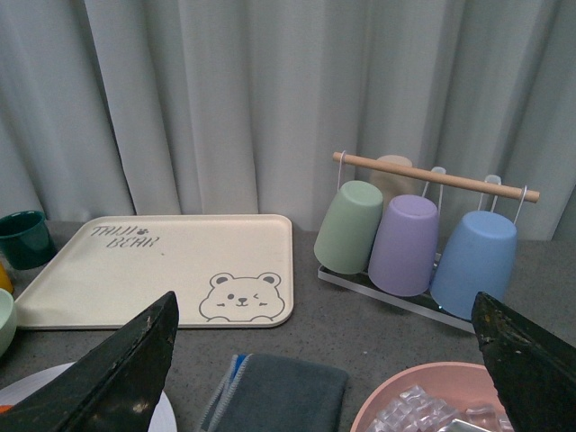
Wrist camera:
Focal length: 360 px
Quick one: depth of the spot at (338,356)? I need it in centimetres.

About 41.8 cm.

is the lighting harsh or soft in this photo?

the lighting is soft and fairly even.

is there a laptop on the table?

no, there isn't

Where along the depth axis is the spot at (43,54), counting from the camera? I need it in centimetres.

About 51.3 cm.

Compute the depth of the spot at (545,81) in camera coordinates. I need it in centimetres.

About 53.5 cm.

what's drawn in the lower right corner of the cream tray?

there's a simple line drawing of a bear's face.

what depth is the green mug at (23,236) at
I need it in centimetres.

About 54.0 cm.

